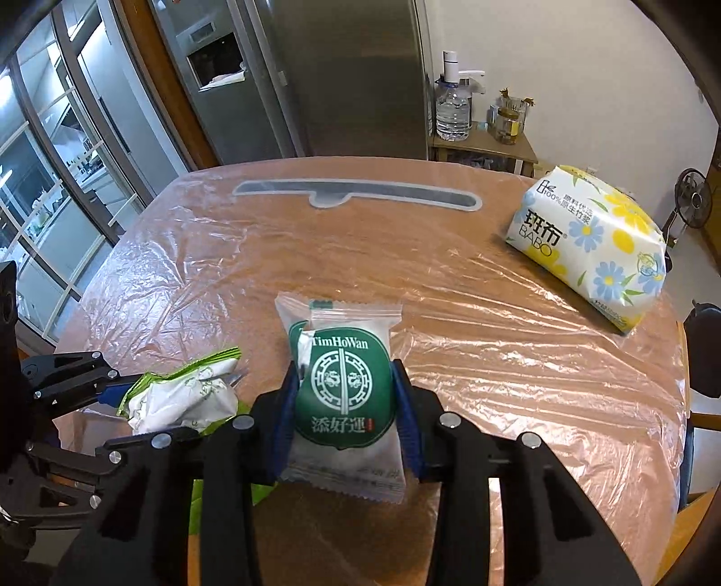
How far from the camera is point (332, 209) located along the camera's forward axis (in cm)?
23.4

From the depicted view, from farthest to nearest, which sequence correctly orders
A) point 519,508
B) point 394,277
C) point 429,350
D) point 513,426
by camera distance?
point 394,277
point 429,350
point 513,426
point 519,508

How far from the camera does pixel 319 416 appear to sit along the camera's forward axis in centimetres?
9.1

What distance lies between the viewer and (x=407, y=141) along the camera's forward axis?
77.2cm

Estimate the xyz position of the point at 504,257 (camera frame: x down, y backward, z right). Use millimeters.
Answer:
(-33, -174, 112)

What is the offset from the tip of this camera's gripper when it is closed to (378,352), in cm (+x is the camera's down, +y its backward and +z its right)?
(-1.8, 2.4, 1.1)

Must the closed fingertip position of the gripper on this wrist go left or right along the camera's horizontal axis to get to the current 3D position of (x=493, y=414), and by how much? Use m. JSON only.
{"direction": "right", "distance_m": 0.076}

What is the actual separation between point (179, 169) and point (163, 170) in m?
0.161

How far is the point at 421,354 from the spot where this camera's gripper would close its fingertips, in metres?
0.046

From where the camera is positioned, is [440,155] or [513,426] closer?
[513,426]

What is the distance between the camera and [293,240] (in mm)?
221

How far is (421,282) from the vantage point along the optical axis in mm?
176

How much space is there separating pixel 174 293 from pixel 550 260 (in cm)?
30.5

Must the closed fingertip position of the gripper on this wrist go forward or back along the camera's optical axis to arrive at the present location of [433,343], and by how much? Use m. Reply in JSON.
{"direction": "forward", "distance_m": 0.023}

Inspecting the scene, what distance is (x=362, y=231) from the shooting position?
211mm

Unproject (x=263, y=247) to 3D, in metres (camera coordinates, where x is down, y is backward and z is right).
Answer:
(-0.048, -0.225, -0.071)

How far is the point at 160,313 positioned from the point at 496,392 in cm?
26.6

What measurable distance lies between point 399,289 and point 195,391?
134mm

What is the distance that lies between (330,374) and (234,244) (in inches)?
7.42

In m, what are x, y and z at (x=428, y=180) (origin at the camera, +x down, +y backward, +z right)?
(-0.116, -0.236, 0.076)

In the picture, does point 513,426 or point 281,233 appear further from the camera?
point 281,233

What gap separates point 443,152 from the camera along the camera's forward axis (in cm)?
105.5

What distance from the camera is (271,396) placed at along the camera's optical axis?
9.1cm

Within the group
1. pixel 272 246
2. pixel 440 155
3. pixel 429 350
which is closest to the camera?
pixel 429 350

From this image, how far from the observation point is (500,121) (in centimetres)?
92.7

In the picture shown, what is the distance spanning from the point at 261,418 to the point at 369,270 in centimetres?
13.1

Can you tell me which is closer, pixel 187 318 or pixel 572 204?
pixel 572 204
